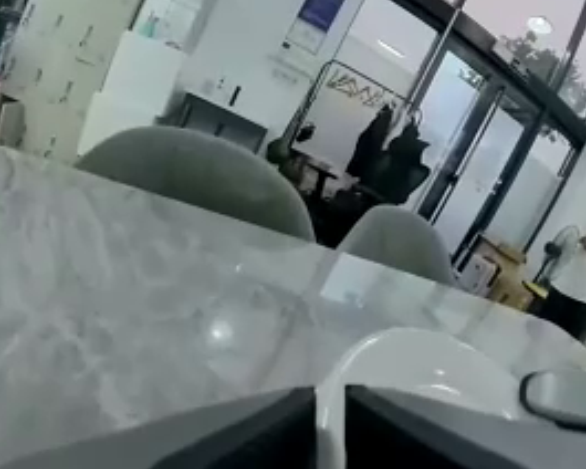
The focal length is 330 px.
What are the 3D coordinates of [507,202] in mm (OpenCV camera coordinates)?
(2708, -402, 3712)

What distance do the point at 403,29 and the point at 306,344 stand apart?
3614 mm

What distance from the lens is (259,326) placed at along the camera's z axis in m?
0.208

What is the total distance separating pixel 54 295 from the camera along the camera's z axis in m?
0.151

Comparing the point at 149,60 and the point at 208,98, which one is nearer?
the point at 149,60

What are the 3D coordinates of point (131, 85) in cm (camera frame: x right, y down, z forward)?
(-117.1, -105.6, 217.6)

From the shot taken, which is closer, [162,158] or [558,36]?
[162,158]

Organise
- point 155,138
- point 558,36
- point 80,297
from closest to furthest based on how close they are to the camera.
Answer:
point 80,297 → point 155,138 → point 558,36

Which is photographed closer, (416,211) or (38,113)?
(38,113)

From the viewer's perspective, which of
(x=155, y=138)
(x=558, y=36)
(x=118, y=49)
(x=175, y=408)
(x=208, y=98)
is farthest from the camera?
(x=558, y=36)

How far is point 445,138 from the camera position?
11.028ft

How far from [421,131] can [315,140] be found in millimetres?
1209

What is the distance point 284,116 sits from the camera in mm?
2832

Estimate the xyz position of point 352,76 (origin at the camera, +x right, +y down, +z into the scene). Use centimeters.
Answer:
(52.9, -145.6, 284.1)

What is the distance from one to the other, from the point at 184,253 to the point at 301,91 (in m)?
2.829

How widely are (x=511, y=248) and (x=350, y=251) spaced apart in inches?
137.66

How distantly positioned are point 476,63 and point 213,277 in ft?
13.124

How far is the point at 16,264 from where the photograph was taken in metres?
0.153

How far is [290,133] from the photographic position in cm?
290.7

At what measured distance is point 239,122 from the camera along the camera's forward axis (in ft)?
8.806

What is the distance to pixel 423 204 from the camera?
11.777 ft

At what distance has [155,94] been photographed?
2.224 metres

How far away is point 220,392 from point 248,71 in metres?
2.925
